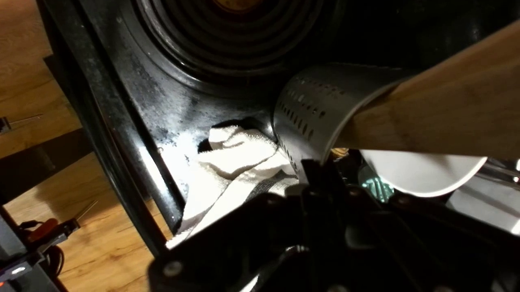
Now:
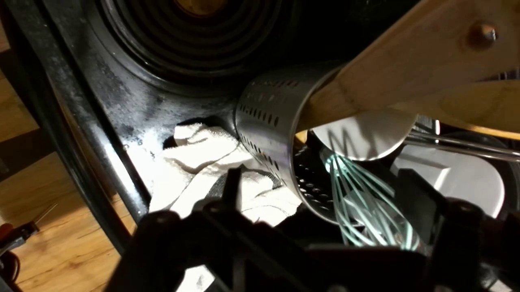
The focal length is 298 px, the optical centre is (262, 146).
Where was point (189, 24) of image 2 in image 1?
[226, 21]
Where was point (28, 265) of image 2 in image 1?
[73, 255]
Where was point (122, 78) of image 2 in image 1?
[157, 79]
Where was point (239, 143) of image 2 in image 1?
[277, 147]
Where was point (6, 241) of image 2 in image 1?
[50, 237]
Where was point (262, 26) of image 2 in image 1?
[304, 20]
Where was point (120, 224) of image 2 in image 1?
[153, 223]
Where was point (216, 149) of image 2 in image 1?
[253, 154]
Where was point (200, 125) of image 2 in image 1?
[235, 128]
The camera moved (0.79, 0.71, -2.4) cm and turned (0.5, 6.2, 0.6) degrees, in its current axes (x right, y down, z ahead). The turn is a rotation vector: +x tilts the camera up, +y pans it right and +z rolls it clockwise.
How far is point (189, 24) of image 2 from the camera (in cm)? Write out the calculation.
Match in image 1: (226, 21)
Lens distortion: small
Without the rotation = (226, 21) rotated by (-0.5, -6.2, -0.6) degrees = (192, 22)
Shift in x = 192 - 189 = 3 px, too small to triangulate
Estimated depth ≈ 31.5 cm
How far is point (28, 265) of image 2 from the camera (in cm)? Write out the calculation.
Match in image 1: (73, 255)
Lens distortion: small
Without the rotation = (73, 255) rotated by (-0.5, -6.2, -0.6) degrees = (25, 269)
Shift in y = 269 - 265 = 4 px, too small to triangulate
Estimated depth ≈ 119.9 cm
